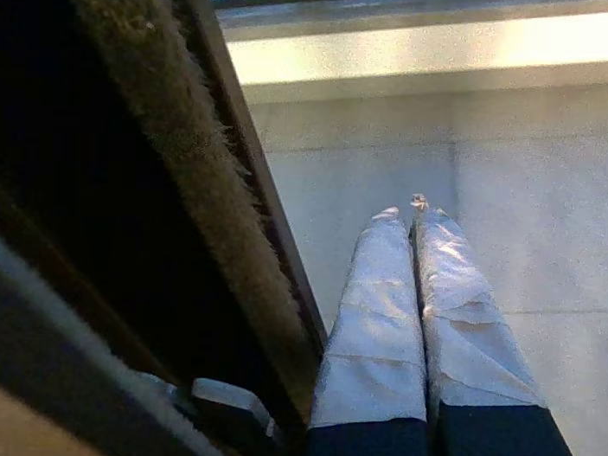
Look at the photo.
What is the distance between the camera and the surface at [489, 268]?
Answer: 132.6 cm
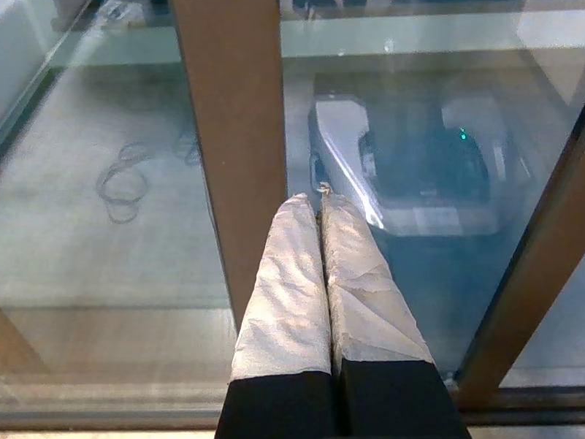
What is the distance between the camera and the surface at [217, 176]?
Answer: 48.2 cm
